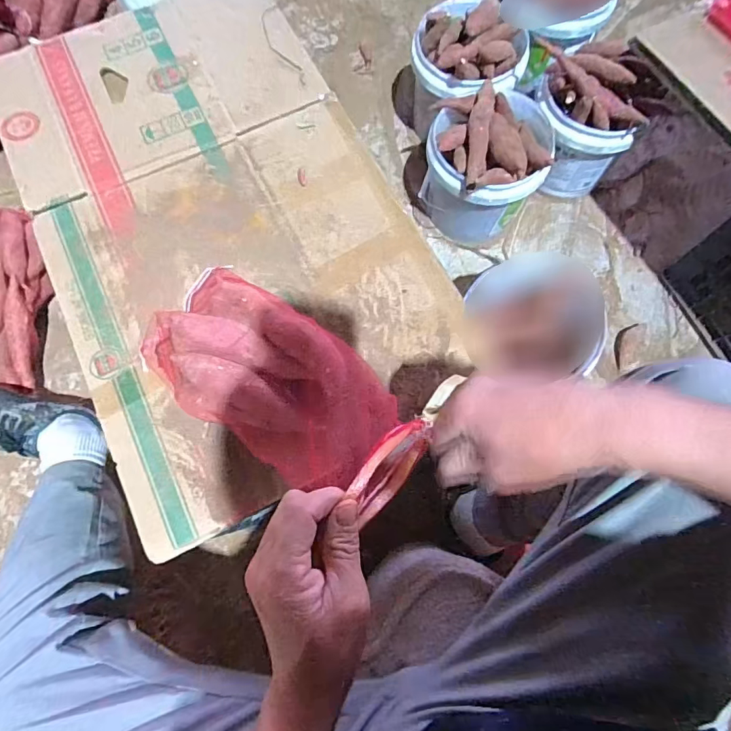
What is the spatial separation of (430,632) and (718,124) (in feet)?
2.629

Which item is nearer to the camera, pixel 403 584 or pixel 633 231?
pixel 403 584

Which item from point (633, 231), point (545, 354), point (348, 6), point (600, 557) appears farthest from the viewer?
point (348, 6)

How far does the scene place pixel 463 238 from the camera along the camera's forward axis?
36.52 inches

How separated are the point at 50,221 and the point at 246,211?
25.3cm

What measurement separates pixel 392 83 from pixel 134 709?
119.3 centimetres

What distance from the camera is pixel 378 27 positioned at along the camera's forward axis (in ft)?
3.596

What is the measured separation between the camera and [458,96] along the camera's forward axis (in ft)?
2.616

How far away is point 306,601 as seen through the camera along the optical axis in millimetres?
255

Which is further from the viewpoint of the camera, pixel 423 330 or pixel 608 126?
pixel 608 126

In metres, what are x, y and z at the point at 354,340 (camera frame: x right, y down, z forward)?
(-0.013, -0.030, 0.536)

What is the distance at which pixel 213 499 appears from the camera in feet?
1.597

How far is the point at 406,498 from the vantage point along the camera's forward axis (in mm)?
757

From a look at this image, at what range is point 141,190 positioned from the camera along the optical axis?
60.0cm

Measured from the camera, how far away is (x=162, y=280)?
1.844 feet

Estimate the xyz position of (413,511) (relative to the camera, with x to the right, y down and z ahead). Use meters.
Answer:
(0.080, 0.243, 0.750)

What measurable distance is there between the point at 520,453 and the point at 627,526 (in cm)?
15.4

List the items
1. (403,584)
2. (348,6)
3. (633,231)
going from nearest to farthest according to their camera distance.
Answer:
(403,584) < (633,231) < (348,6)

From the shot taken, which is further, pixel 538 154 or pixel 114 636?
pixel 538 154

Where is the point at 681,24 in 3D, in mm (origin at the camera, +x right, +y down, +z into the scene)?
(474, -512, 679)

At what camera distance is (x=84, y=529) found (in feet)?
1.917

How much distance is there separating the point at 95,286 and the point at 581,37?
0.978 meters

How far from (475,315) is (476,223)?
0.231m
